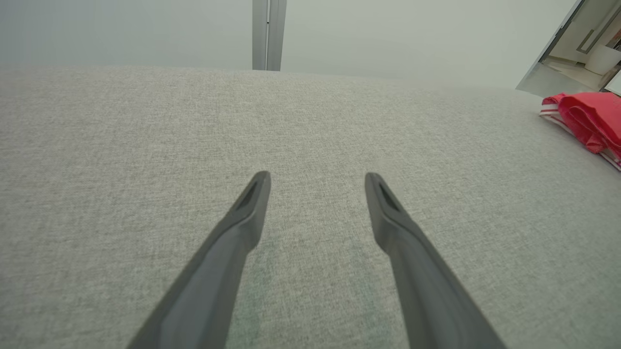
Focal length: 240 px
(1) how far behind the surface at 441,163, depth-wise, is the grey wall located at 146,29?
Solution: Around 27.9 centimetres deeper.
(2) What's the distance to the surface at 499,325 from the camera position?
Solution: The surface at 499,325 sits about 11.6 centimetres away.
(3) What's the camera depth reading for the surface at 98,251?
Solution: That's 10.7 centimetres.
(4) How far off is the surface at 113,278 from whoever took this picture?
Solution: I'd estimate 10.1 centimetres.
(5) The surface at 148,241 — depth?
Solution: 11.5 centimetres or so.
